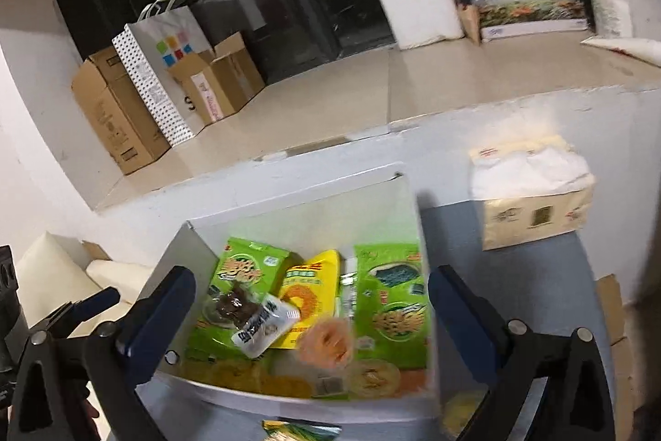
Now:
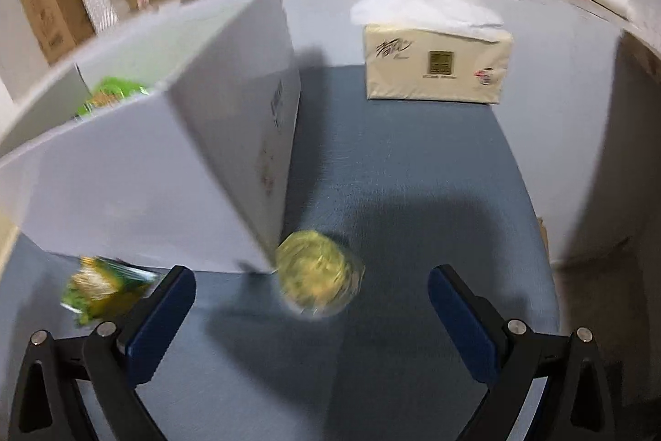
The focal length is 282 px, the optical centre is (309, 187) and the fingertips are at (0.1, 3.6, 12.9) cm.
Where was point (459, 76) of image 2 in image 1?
[554, 220]
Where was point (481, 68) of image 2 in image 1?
[571, 210]
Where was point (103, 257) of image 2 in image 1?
[283, 418]
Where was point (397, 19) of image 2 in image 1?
[511, 191]
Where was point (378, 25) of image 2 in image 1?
[496, 199]
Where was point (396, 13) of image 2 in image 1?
[510, 184]
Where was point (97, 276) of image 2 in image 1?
[292, 439]
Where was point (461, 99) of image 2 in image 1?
[554, 234]
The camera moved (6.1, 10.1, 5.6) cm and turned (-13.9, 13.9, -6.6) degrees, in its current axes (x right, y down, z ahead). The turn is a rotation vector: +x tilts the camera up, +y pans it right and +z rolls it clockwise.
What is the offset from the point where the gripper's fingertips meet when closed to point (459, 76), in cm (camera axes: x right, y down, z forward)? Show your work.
In image 1: (554, 220)
Lens distortion: too large to triangulate
Depth ≈ 21.0 cm
Right of the camera ≈ 13.3 cm
Down from the camera ≈ -9.9 cm
From the fingertips = (right, down, depth) - fingertips = (13.3, -9.9, 21.0) - (0.1, 3.6, 12.9) = (13.2, -13.5, 8.1) cm
Between the fingers? no
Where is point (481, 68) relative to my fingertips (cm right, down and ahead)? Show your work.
In image 1: (571, 210)
Lens distortion: too large to triangulate
Depth ≈ 19.6 cm
Right of the camera ≈ 15.1 cm
Down from the camera ≈ -10.4 cm
From the fingertips = (right, down, depth) - fingertips = (15.1, -10.4, 19.6) - (0.1, 3.6, 12.9) = (15.0, -14.0, 6.7) cm
Between the fingers? no
